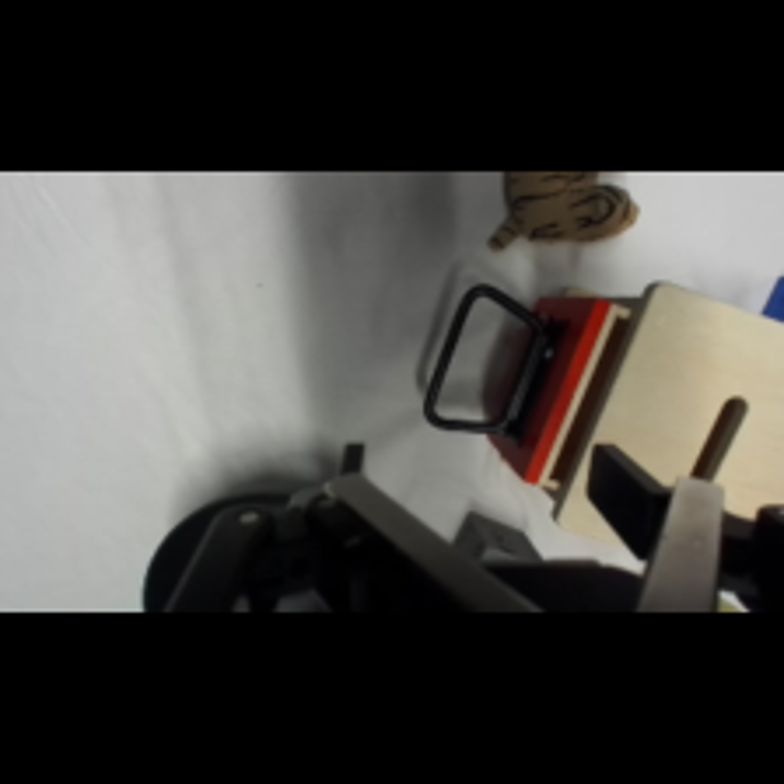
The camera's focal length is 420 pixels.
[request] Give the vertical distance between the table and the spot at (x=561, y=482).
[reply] 98mm
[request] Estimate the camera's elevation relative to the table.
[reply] 334mm
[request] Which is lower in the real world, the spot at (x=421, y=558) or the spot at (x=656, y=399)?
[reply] the spot at (x=656, y=399)
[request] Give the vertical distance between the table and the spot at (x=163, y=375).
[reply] 0mm
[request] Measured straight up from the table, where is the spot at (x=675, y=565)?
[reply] 270mm
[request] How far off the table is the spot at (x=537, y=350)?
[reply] 60mm
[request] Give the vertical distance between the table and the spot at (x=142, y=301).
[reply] 0mm
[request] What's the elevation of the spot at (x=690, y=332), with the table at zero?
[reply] 108mm
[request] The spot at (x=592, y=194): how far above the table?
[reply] 74mm
